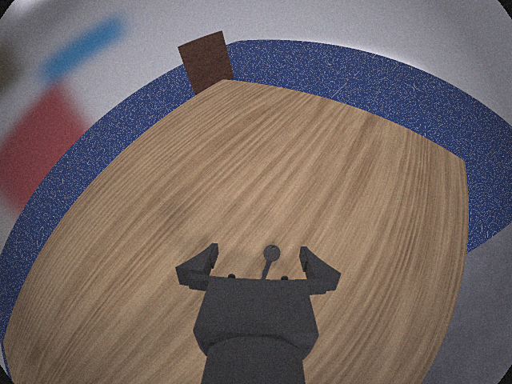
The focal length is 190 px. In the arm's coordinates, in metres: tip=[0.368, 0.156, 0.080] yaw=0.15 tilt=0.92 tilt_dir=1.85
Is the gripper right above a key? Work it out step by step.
Key: at (270, 258)
Spot straight below the gripper: (265, 264)
Gap right in the picture: about 0.006 m
Gap up in the picture: about 0.006 m
Picture right, in the arm's axes = (cos(yaw), sin(yaw)) = (cos(0.15), sin(0.15)) = (0.989, 0.149)
Picture up, in the arm's axes = (-sin(yaw), cos(yaw)) = (-0.149, 0.989)
Move = gap right * picture right + gap up * picture up = 0.006 * (0.989, 0.149) + 0.006 * (-0.149, 0.989) = (0.005, 0.007) m
Target = tip + move = (0.368, 0.156) + (0.005, 0.007) = (0.373, 0.163) m
Length of the move = sqrt(0.005^2 + 0.007^2) = 0.009 m
Lined up (within 0.02 m)? 0.009 < 0.02, so yes
